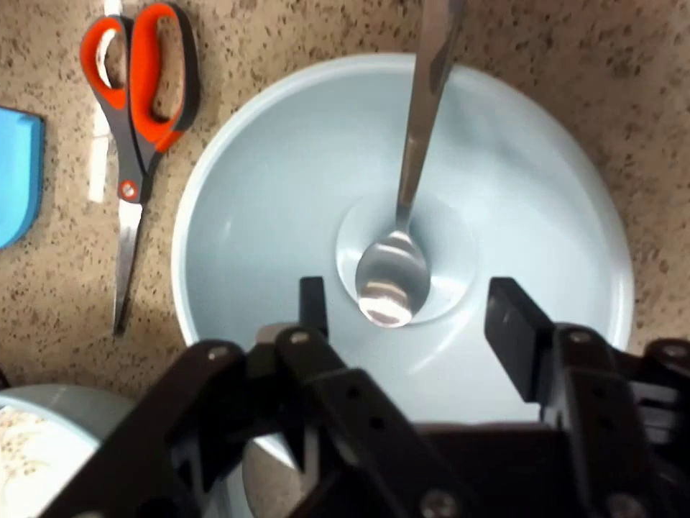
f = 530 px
Which one is less deep in the scene, the surface at (14, 329) or the surface at (683, 55)?

It's the surface at (683, 55).

What depth does the camera see the wide light-blue bowl seen at (254, 216) at? Round it.

The depth is 9 in.

Now find how far the surface at (683, 55) is from the wide light-blue bowl seen at (254, 216). Round it.

8 in

Judging from the image, how far is the surface at (14, 329) from the surface at (111, 22)? Round it.

approx 9 in

how far is it the surface at (25, 247) to the surface at (515, 238)
Round it.

roughly 13 in

What's the range from the camera to the surface at (515, 238)? Round it.

It's 10 in away.

which of the surface at (25, 247) and the surface at (111, 22) does the camera see from farther away

It would be the surface at (25, 247).

Please report the distance between the lens and the surface at (183, 283). Round it.

Roughly 8 in.

